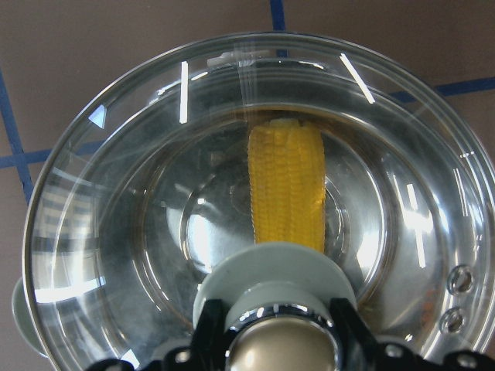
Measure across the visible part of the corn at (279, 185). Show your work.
Real span ≈ 4.8 cm
Edge pixels: (250, 185), (324, 185)
Apparent span = 324 − 250 = 74 px
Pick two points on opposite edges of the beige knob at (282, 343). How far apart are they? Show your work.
Real span ≈ 3.6 cm
Edge pixels: (233, 343), (332, 343)
Apparent span = 332 − 233 = 99 px
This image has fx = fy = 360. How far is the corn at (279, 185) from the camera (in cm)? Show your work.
Depth = focal length × real span ÷ apparent span = 360 × 4.8 ÷ 74 = 23.4 cm
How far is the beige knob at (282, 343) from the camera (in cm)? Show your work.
Depth = focal length × real span ÷ apparent span = 360 × 3.6 ÷ 99 = 13.1 cm
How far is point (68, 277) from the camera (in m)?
0.190
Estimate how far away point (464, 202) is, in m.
0.187
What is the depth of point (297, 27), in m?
0.292
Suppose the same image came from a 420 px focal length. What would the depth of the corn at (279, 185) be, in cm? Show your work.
Depth = focal length × real span ÷ apparent span = 420 × 4.8 ÷ 74 = 27.2 cm
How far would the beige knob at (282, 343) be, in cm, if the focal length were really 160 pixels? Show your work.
Depth = focal length × real span ÷ apparent span = 160 × 3.6 ÷ 99 = 5.8 cm
